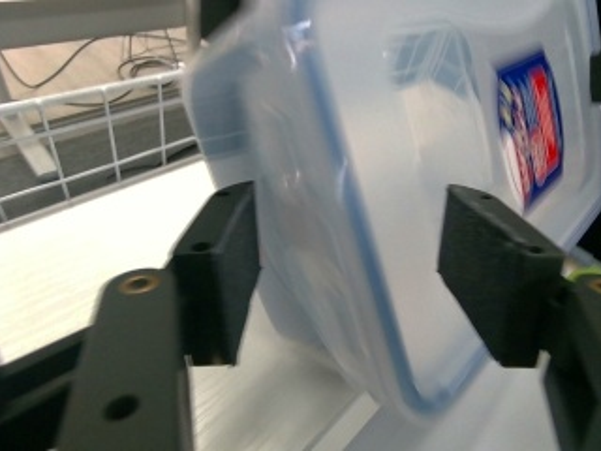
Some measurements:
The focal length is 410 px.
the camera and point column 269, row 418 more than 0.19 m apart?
Yes
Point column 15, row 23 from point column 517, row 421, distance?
About 1.669 m
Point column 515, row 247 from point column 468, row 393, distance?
About 0.352 m
